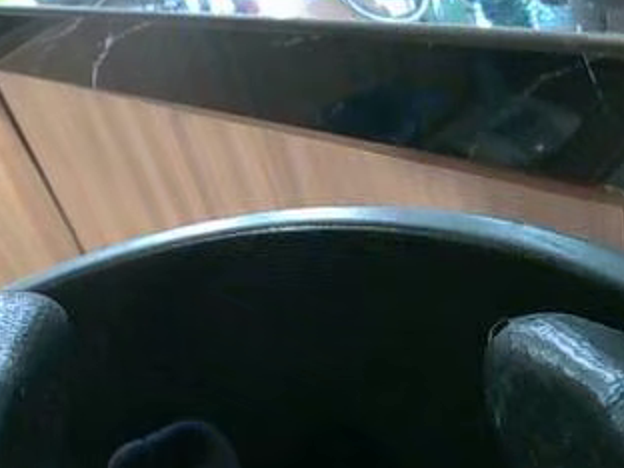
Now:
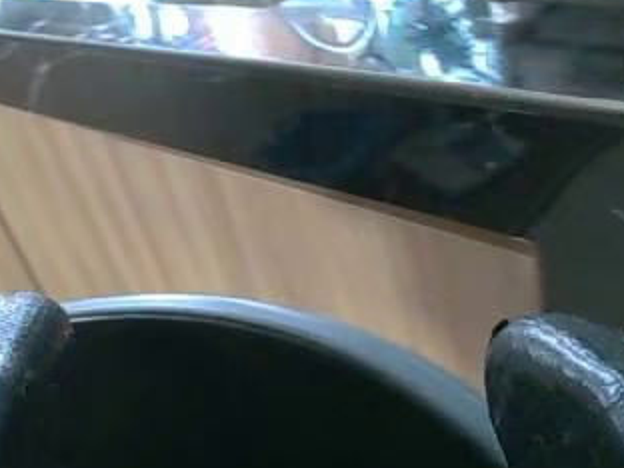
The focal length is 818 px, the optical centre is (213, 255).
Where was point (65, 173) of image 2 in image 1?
[124, 148]
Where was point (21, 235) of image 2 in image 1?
[75, 215]
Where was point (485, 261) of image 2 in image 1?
[568, 214]
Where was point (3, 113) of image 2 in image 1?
[61, 91]
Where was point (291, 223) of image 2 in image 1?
[361, 187]
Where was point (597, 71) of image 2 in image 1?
out of view
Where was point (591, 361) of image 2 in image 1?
on the gripper
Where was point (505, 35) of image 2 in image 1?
out of view
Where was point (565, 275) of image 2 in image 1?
out of view
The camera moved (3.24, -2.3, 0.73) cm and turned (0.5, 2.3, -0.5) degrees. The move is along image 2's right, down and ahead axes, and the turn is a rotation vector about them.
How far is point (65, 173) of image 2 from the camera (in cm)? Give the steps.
In image 1: (124, 148)
Lens distortion: small
Corrected for the turn = (124, 148) rotated by (-0.5, -2.3, 0.5) degrees = (92, 154)
Parallax in x = 92 − 65 = 27 px
Pixels from centre = 92 − 213 = -121 px
Depth = (focal length × move right − pixels from centre × move ahead) ÷ parallax = (818 × 3.24 − (-121) × 0.73) ÷ 27 = (2650.32 − (-88.33)) ÷ 27 = 2738.65 ÷ 27 = 101.4 cm
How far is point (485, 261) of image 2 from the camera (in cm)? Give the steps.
In image 1: (568, 214)
Lens distortion: small
Corrected for the turn = (568, 214) rotated by (-0.5, -2.3, 0.5) degrees = (530, 225)
Parallax in x = 530 − 485 = 45 px
Pixels from centre = 530 − 213 = 317 px
Depth = (focal length × move right − pixels from centre × move ahead) ÷ parallax = (818 × 3.24 − 317 × 0.73) ÷ 45 = (2650.32 − 231.41) ÷ 45 = 2418.91 ÷ 45 = 53.8 cm
